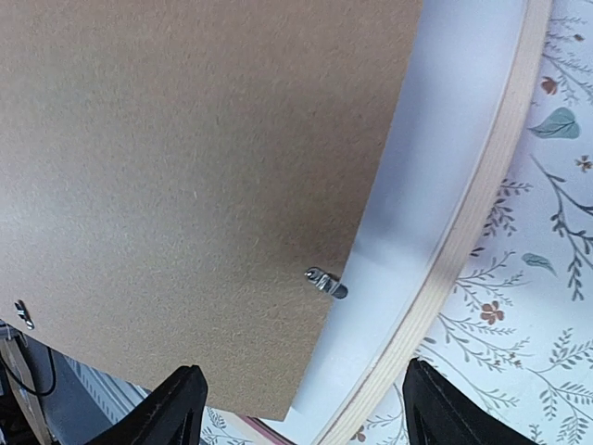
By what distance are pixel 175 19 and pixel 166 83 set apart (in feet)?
0.099

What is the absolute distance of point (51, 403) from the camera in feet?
1.508

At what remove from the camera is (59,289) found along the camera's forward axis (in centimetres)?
15.1

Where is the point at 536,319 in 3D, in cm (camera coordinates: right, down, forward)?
(13.5, 5.6, 13.8)

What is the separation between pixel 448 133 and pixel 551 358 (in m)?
0.148

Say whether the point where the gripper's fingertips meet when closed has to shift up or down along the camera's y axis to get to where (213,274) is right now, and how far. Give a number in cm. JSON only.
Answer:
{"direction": "up", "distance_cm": 2.6}

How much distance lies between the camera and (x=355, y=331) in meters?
0.186

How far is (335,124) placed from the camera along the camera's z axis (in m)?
0.128

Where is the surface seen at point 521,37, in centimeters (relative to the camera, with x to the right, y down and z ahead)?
(12.5, -10.3, 12.6)

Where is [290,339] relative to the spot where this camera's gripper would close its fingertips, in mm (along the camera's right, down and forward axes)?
(-6, 11, 67)

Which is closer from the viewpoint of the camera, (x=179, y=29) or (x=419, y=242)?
(x=179, y=29)

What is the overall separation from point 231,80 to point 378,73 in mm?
62

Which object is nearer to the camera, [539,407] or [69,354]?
[539,407]

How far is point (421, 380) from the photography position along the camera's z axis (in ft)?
0.260

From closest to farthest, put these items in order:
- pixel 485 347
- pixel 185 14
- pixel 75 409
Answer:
pixel 185 14
pixel 485 347
pixel 75 409

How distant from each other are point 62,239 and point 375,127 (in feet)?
0.562

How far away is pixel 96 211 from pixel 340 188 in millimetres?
120

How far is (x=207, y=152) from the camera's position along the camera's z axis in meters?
0.131

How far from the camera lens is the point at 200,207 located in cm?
13.8

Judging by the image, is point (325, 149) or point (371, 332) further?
point (371, 332)

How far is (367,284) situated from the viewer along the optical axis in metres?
0.184

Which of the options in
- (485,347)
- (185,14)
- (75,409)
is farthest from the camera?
(75,409)

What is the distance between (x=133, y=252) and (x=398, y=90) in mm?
146

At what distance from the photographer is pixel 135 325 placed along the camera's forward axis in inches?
6.19

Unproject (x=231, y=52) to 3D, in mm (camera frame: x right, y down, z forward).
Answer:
(-28, -71, 119)

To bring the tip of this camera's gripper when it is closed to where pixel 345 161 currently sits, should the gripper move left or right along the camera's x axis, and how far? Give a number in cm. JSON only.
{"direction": "right", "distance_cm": 1.9}

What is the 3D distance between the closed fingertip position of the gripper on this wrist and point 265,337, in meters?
0.069
